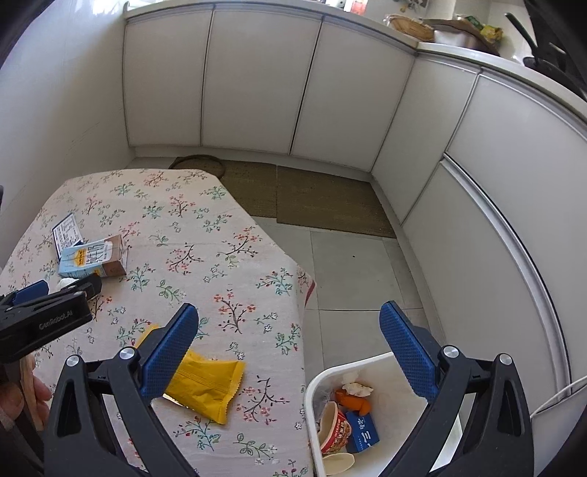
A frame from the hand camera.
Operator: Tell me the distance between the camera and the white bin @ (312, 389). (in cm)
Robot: 21.0 cm
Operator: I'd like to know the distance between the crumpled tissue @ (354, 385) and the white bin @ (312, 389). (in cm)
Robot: 23.5 cm
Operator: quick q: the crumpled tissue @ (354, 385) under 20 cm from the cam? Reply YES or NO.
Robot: NO
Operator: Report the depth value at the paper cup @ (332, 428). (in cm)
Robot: 29.0 cm
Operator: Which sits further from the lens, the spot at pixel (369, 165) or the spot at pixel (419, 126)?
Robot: the spot at pixel (369, 165)
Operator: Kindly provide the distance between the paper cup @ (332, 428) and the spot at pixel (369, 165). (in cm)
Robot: 103.0 cm
